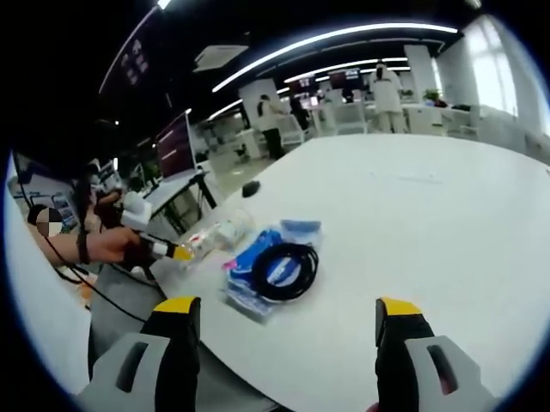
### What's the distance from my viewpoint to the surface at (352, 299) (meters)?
About 0.230 meters

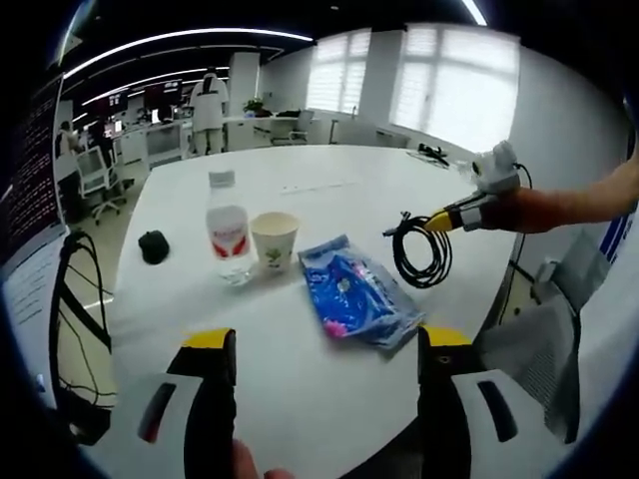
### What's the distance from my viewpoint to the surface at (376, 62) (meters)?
About 2.512 meters

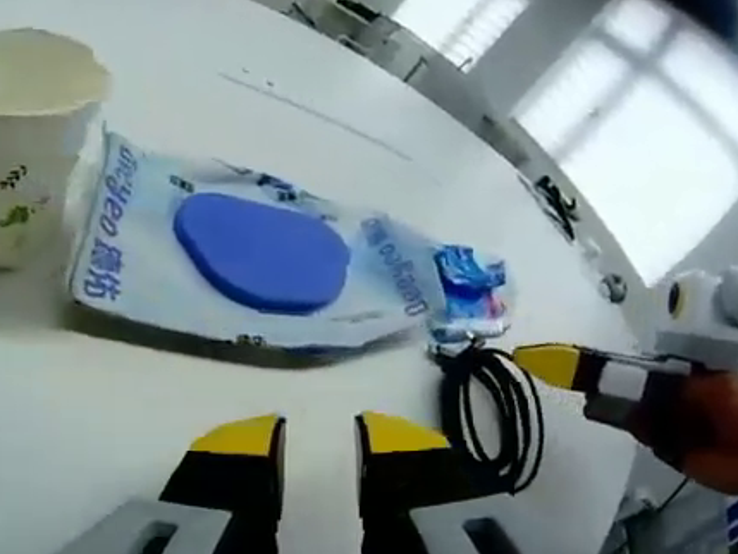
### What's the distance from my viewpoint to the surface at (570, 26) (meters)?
About 2.240 meters

